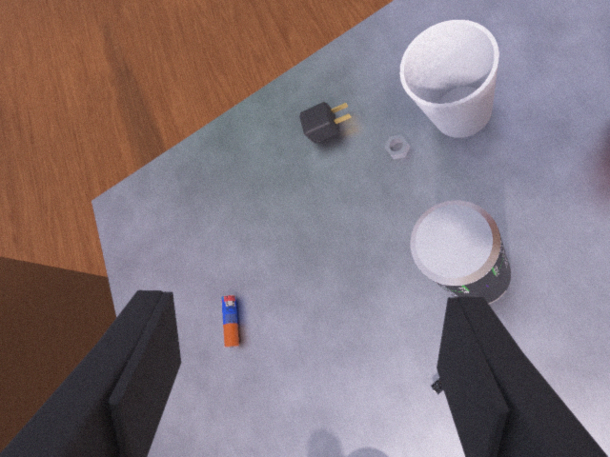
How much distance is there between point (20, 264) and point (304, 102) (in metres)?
0.48

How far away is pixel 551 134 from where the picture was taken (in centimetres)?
41.7

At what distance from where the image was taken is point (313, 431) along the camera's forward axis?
1.451 feet

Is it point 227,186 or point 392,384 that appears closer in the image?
point 392,384

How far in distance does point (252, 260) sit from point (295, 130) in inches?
5.68

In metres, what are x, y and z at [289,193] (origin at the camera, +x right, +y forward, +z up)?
(-0.016, 0.511, 0.036)

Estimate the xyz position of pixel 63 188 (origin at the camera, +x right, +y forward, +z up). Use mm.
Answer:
(-774, 1591, 127)

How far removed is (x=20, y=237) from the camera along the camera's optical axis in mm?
1623

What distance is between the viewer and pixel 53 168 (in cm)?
163.5

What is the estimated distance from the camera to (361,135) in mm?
491

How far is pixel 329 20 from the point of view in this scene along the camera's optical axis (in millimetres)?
1309

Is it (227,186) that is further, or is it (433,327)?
(227,186)

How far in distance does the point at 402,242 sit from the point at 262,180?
16.8cm

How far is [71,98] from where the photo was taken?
1683mm

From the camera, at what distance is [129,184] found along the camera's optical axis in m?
0.61

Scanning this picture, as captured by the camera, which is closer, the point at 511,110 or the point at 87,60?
the point at 511,110
